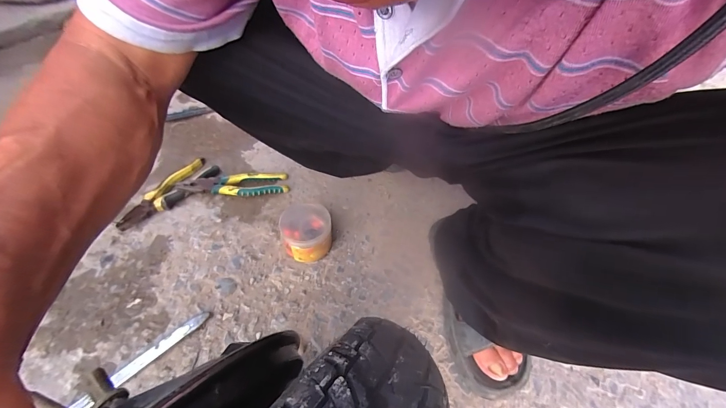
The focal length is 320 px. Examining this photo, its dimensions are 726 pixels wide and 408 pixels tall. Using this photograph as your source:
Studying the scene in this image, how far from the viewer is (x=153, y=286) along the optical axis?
504mm

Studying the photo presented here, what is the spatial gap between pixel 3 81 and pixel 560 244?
1.225 metres

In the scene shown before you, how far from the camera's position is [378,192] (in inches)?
25.44

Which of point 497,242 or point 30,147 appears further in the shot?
point 497,242

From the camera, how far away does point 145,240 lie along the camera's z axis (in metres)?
0.544

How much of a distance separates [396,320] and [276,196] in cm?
32.0

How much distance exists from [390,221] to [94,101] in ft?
1.522

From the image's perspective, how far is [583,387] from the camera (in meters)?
0.454

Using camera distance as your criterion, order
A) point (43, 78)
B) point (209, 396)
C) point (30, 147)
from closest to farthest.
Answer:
1. point (209, 396)
2. point (30, 147)
3. point (43, 78)

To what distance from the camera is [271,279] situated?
0.529 metres

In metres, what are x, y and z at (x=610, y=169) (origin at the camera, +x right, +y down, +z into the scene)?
(0.151, -0.021, 0.194)

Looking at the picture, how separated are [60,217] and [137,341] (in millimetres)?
346

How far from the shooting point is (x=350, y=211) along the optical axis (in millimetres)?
617

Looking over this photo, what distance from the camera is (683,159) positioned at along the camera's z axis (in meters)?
0.156

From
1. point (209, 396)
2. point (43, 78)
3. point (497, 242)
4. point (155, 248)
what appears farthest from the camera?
point (155, 248)

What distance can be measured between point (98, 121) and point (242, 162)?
0.444 metres

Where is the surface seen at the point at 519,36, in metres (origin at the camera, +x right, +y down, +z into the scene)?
(0.084, -0.090, 0.171)

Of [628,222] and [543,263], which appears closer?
[628,222]

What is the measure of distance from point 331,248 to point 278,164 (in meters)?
0.239

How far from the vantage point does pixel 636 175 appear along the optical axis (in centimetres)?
17.8

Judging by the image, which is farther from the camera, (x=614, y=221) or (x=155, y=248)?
(x=155, y=248)

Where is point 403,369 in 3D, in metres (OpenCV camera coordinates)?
(0.021, 0.083, 0.161)

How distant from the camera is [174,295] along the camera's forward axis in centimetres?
49.8
